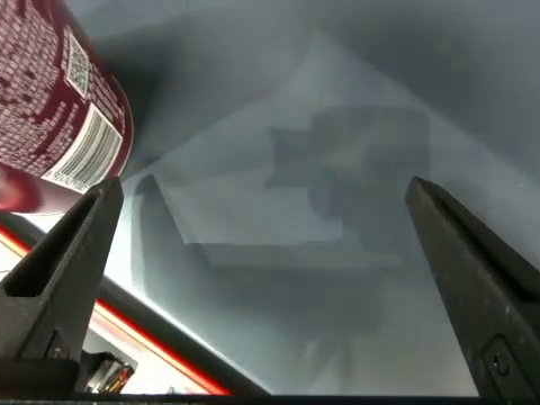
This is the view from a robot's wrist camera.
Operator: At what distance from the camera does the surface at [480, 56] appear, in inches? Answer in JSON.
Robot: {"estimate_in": 6.6}
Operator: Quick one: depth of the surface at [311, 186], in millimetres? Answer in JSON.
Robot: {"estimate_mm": 154}
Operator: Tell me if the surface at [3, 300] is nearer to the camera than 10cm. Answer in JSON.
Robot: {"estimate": true}
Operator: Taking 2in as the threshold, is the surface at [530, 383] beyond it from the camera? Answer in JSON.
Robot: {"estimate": true}
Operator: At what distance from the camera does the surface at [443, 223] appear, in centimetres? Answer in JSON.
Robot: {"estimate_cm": 10.8}
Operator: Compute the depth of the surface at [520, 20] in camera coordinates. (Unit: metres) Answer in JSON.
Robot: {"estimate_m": 0.169}
